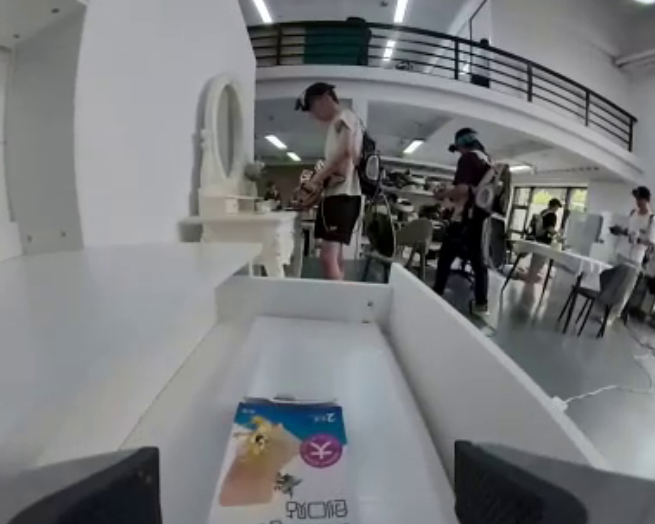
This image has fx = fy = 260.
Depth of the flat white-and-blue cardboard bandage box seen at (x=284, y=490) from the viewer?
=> Around 0.11 meters.
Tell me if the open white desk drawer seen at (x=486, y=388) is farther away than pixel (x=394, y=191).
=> Nope
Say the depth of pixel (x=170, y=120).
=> Depth: 0.98 meters.
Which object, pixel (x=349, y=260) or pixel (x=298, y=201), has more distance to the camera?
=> It would be pixel (x=349, y=260).
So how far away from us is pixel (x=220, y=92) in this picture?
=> Close to 1.27 meters.
